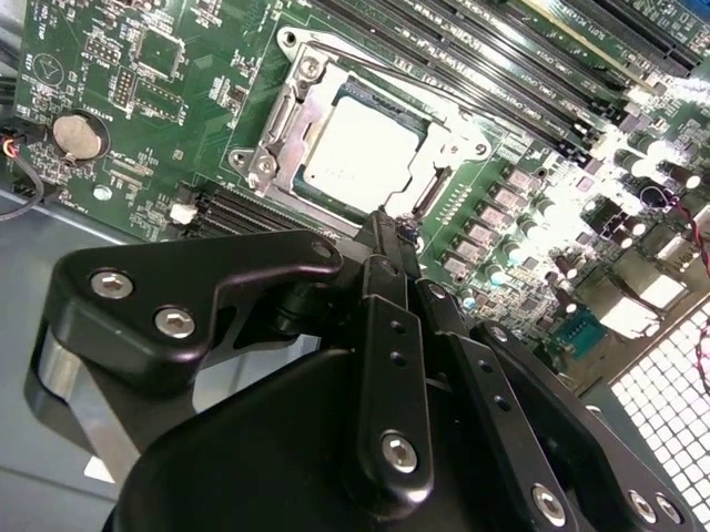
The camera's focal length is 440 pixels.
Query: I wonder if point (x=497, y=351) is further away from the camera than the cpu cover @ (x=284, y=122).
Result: nope
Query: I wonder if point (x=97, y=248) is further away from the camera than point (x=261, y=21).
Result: nope
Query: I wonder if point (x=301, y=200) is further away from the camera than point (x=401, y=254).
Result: yep
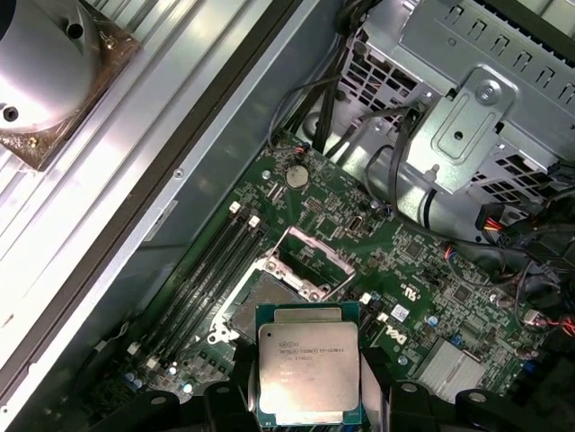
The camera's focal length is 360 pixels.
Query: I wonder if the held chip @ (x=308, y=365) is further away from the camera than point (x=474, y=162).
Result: nope
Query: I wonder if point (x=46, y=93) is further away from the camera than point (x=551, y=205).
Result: yep
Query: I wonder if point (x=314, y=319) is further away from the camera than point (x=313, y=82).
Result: nope
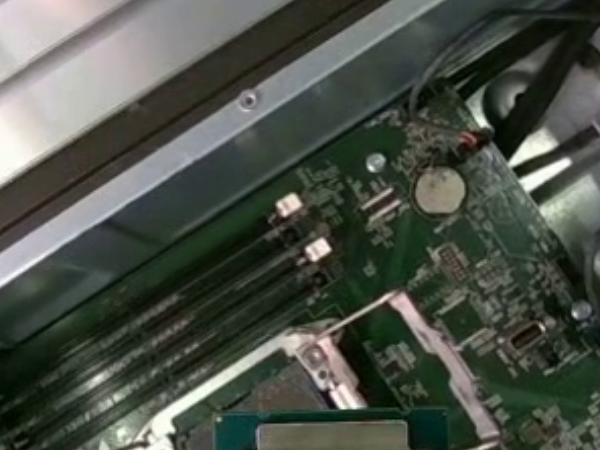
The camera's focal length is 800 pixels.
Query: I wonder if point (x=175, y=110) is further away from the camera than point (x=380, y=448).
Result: yep
